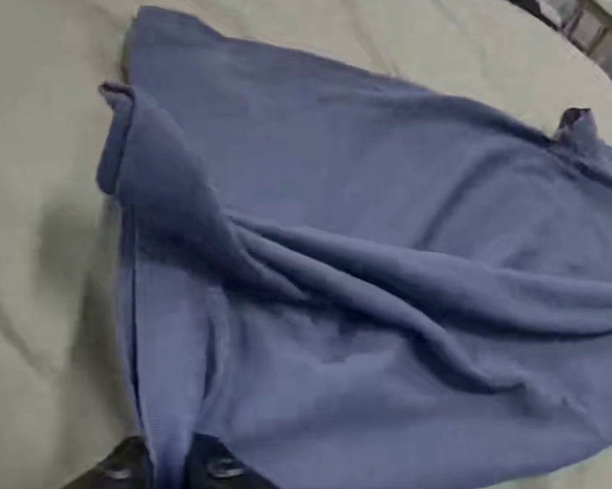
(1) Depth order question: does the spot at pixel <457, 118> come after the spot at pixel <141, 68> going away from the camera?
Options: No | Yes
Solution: Yes
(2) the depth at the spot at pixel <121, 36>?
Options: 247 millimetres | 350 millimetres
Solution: 247 millimetres
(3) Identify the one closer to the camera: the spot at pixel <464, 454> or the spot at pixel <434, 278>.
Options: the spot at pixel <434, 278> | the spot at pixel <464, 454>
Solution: the spot at pixel <464, 454>
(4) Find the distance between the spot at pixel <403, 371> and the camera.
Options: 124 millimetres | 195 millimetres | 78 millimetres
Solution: 195 millimetres
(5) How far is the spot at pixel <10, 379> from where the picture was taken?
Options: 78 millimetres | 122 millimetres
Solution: 122 millimetres
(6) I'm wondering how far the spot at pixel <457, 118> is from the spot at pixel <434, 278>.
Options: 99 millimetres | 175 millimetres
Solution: 175 millimetres
